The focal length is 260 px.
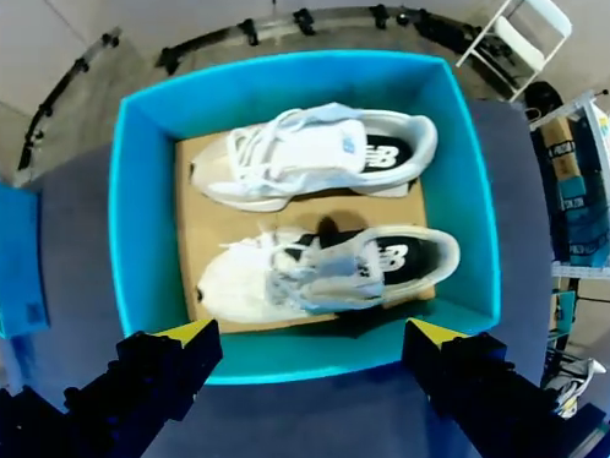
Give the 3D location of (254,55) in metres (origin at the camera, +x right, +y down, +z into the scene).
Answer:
(-0.292, -0.971, 1.191)

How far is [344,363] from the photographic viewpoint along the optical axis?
19.9 centimetres

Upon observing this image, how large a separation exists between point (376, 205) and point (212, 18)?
1.443 metres

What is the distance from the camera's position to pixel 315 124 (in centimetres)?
25.6

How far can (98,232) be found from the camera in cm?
33.9

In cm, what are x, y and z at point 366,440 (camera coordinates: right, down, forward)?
(10.1, 35.6, 31.6)

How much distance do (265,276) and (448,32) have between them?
1.941m

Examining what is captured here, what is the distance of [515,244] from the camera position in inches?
13.57

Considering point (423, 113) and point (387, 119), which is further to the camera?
point (423, 113)

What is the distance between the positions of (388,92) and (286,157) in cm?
17.3

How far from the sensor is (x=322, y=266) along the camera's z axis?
0.783 ft

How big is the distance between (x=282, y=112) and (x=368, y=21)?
154.6cm

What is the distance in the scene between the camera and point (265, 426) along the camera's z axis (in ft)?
1.043

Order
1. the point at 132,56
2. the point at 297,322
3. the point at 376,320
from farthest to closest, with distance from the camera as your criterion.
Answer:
1. the point at 132,56
2. the point at 297,322
3. the point at 376,320

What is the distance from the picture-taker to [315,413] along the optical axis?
32.1 cm

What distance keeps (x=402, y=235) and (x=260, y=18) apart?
5.063 ft

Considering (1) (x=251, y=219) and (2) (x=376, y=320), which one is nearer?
(2) (x=376, y=320)

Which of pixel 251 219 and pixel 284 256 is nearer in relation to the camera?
pixel 284 256

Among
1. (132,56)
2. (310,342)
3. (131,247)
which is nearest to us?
(131,247)

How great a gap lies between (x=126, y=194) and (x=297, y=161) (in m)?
0.182

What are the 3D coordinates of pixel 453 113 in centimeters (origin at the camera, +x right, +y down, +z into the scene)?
(16.3, -12.8, 22.9)

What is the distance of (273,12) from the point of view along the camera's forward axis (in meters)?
1.089

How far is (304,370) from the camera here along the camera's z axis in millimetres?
195
